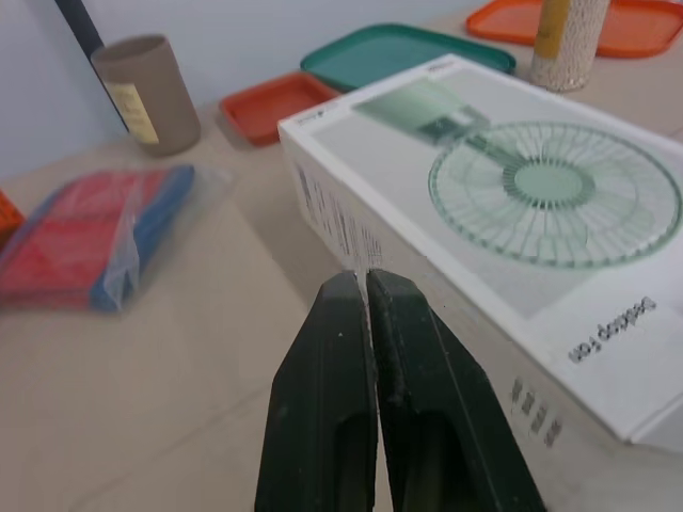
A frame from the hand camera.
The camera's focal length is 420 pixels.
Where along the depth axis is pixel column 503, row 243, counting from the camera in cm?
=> 17.8 centimeters
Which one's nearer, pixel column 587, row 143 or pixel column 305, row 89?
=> pixel column 587, row 143
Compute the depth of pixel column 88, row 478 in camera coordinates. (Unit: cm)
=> 22.2 centimeters
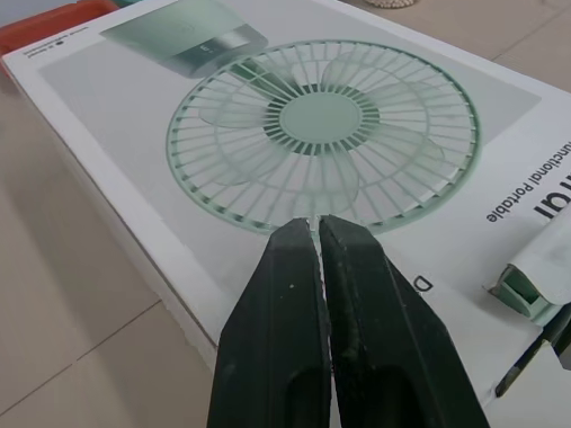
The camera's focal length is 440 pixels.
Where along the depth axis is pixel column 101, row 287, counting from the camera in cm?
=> 23.2 centimeters
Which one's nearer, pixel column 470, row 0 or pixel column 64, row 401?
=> pixel column 64, row 401
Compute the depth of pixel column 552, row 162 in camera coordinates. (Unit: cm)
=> 13.6 centimeters
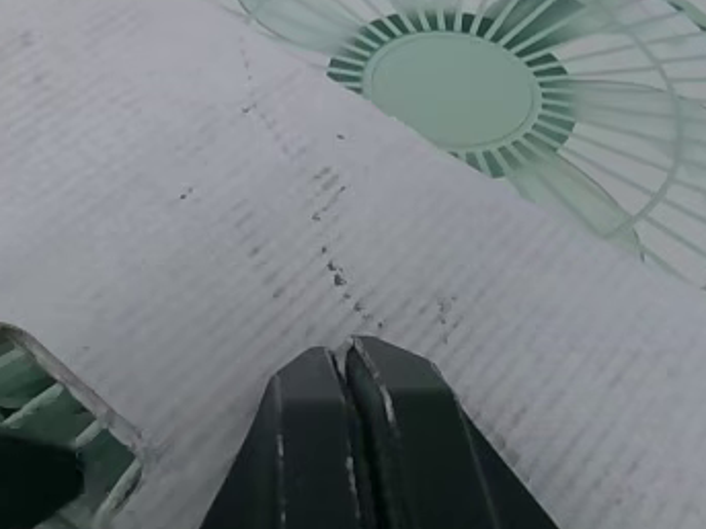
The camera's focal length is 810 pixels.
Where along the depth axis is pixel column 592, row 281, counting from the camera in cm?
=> 11.6 centimeters
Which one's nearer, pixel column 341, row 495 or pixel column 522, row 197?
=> pixel column 341, row 495
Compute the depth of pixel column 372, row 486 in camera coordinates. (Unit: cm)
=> 7.3 centimeters
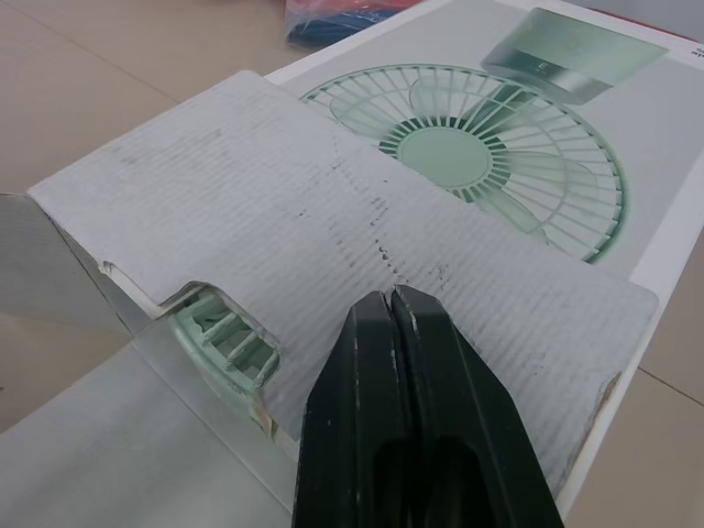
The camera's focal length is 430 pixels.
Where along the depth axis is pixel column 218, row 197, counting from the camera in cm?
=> 12.3 centimeters
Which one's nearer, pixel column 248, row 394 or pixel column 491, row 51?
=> pixel column 248, row 394
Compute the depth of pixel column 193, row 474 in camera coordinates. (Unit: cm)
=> 15.4 centimeters
